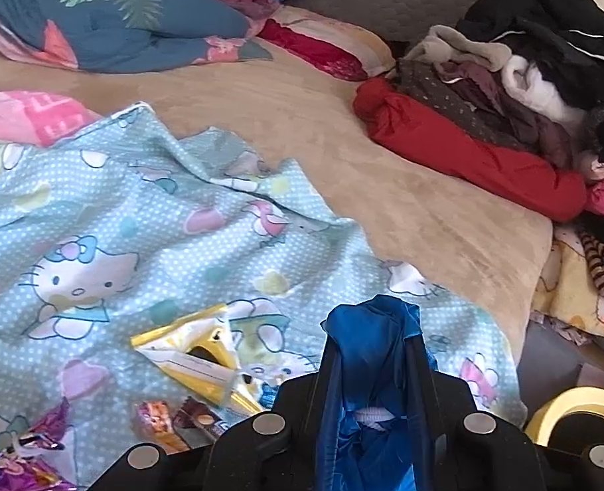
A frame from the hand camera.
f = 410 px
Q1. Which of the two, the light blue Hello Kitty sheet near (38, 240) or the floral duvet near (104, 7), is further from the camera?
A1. floral duvet

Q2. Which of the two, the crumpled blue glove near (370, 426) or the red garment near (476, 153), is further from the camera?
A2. red garment

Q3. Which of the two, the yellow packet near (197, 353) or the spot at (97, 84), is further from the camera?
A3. spot at (97, 84)

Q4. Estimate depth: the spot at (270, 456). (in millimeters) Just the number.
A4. 73

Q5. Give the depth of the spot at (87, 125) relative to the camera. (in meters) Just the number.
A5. 0.450

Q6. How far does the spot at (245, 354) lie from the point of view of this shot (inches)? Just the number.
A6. 11.8

